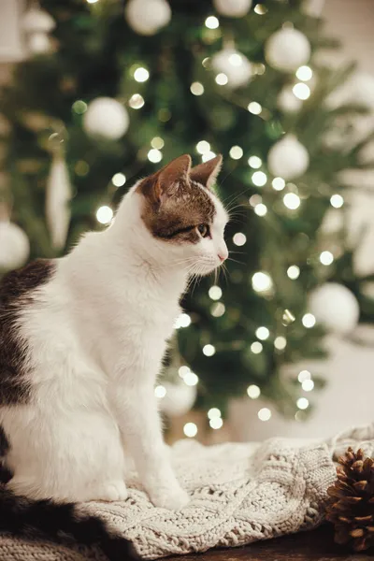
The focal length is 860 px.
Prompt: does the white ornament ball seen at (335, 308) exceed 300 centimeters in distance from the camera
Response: No.

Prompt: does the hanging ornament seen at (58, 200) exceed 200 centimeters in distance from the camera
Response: No.

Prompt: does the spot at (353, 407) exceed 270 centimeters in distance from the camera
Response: No.

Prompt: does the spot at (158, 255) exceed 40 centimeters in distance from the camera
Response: Yes.

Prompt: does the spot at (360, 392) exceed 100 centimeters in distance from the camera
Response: Yes.

